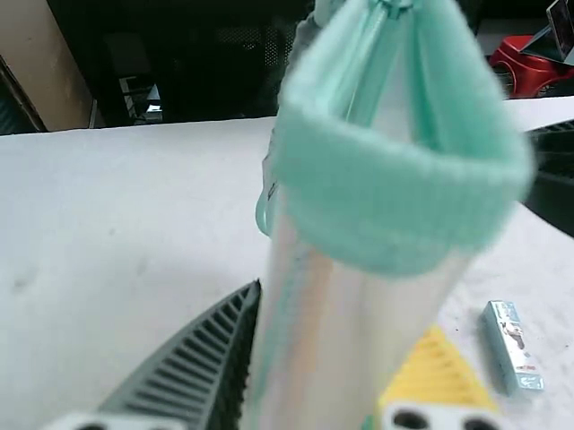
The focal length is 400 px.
1. What's the depth to the point at (155,260)? Report lengths in centimeters. Roughly is fine. Tell me briefly.
Approximately 31 cm.
2. Between the point at (56,267) and the point at (11,166), which is nearer the lens? Tell me briefly.
The point at (56,267) is closer to the camera.
3. Give me the depth of the point at (180,203). Report lengths in centimeters. Roughly is fine. Tell me briefly.
The point at (180,203) sits about 35 cm away.
4. Where along the depth axis is the point at (84,61), counting from the camera? Report lengths in centimeters. Roughly is fine. Tell me briefly.
Somewhere near 130 cm.
5. What's the camera's distance to the point at (207,116)? Report lengths in centimeters. Roughly is fine. Tell me briefly.
I'd say 64 cm.
6. Quick check: how far is the point at (207,116) from the point at (11,166)? Report lengths in centimeters. Roughly is fine. Tell me briefly.
Around 31 cm.
7. What's the 3D distance the point at (155,260) to the point at (56,267)? Report lengths in centimeters. Roughly is fine. Tell me briefly.
Best guess: 7 cm.
8. Depth reading at the point at (370,287)? Report lengths in centimeters. Roughly is fine. Tell me briefly.
About 7 cm.
